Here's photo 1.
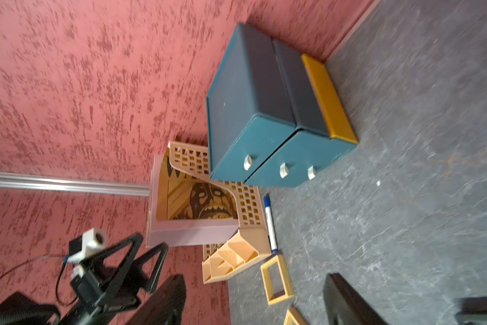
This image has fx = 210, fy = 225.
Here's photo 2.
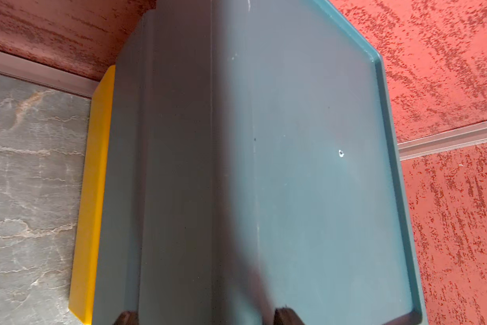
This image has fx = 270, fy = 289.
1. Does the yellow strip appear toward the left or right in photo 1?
Right
